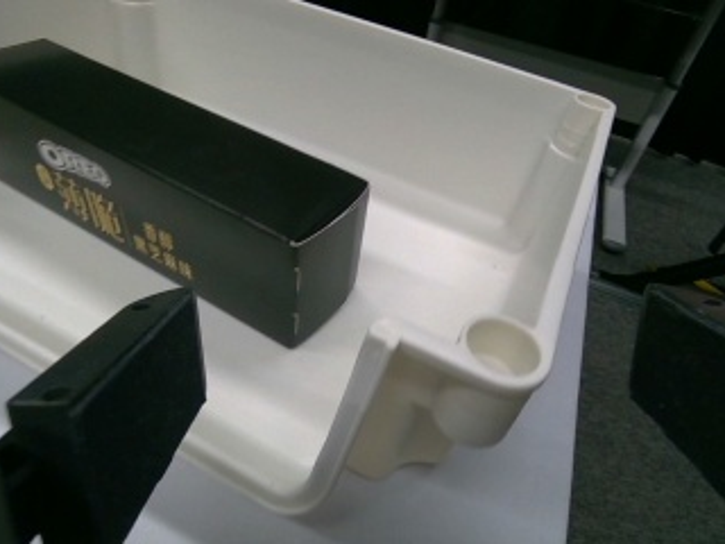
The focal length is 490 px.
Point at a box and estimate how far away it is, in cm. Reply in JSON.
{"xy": [227, 209], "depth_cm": 16.1}
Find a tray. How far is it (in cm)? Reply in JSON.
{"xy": [470, 139], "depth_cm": 26.1}
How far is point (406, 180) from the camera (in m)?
0.289
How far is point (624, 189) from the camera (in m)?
1.739
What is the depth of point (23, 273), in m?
0.199
